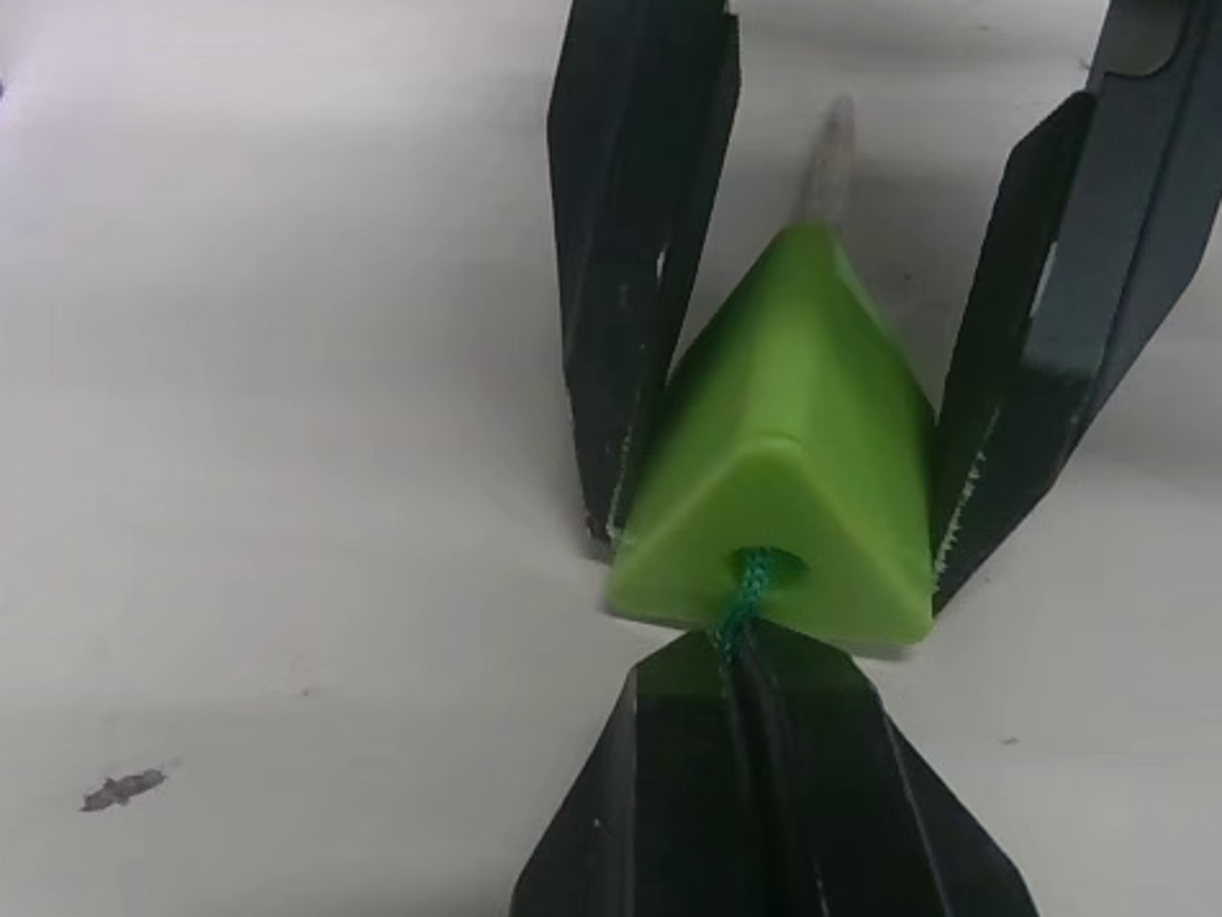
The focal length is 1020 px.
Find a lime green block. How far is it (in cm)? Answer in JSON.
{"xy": [794, 440], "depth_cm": 8.5}
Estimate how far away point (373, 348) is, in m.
0.125
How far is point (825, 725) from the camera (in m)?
0.080
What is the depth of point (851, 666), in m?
0.090
